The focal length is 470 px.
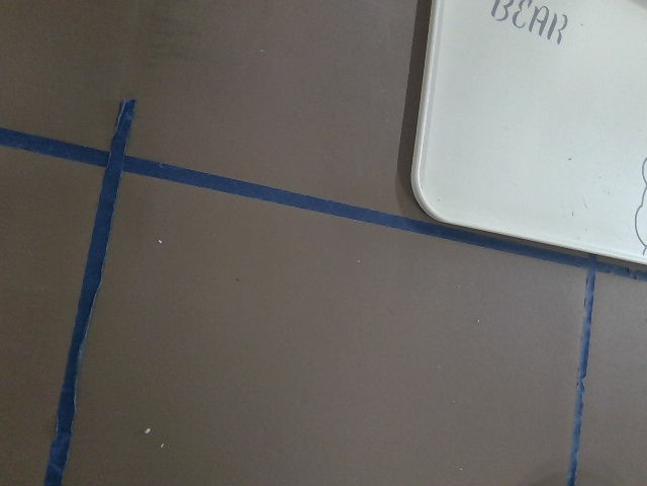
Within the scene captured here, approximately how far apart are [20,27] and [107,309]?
169 millimetres

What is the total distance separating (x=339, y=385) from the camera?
330mm

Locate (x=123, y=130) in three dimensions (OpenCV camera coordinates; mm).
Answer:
(-121, -70, 285)

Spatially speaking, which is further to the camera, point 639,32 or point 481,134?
point 639,32

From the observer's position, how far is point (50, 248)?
0.27 m

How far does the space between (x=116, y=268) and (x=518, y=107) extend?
33.3cm

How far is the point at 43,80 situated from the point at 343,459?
0.31 metres

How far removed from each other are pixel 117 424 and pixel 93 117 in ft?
0.60

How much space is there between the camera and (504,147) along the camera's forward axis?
0.39 m

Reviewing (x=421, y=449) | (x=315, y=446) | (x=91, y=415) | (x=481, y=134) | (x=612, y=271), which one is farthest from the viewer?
(x=612, y=271)

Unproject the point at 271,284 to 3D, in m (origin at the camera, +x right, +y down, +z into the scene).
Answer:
(-0.035, 0.026, 0.315)

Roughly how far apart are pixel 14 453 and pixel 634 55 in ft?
1.92

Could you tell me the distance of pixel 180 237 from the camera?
0.29m

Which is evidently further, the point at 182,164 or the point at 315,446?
the point at 315,446

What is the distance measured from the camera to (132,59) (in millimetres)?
288

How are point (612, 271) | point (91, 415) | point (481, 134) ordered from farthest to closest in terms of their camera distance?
point (612, 271) > point (481, 134) > point (91, 415)

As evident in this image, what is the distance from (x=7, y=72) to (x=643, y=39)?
0.53 m

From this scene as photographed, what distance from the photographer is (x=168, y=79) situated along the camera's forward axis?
295mm

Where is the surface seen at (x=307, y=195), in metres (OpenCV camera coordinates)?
(-0.011, -0.035, 0.326)

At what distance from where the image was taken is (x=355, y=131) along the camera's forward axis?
13.39 inches

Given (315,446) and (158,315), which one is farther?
(315,446)

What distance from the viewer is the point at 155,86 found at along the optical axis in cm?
29.2

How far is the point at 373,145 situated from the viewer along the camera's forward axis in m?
0.34
